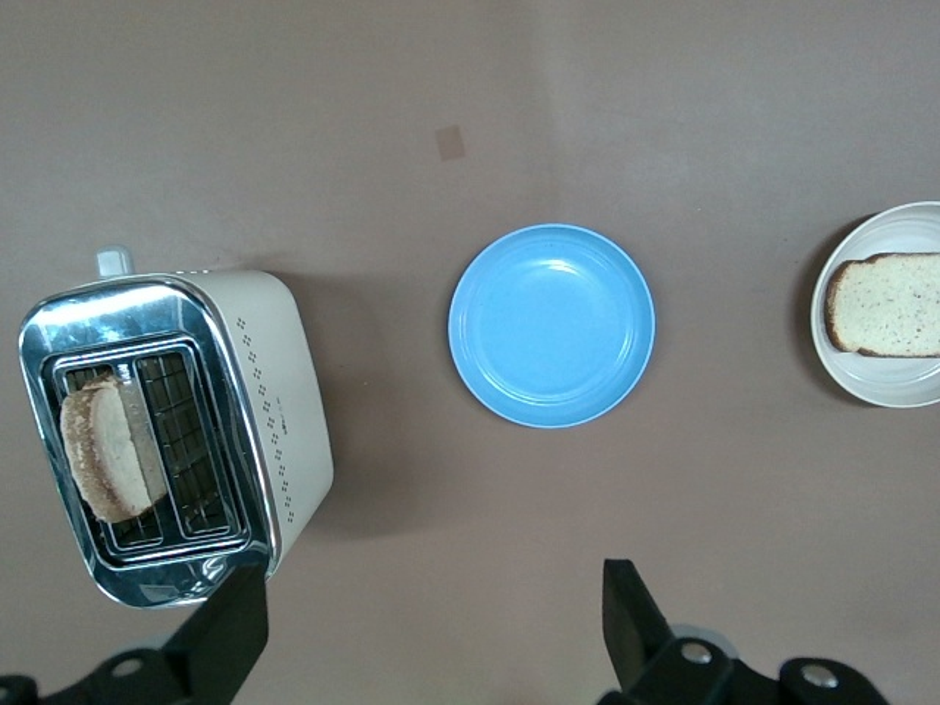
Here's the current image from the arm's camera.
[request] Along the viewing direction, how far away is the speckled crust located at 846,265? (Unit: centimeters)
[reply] I'd estimate 55.0 centimeters.
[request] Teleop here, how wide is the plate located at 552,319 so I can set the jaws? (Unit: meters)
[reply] I'd estimate 0.201 meters.
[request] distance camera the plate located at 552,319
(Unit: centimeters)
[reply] It's 56.4 centimeters away.
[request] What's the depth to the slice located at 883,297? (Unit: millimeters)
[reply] It's about 549 millimeters away.
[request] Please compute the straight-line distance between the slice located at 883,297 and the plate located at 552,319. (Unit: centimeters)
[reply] Around 32.2 centimeters, point to point.
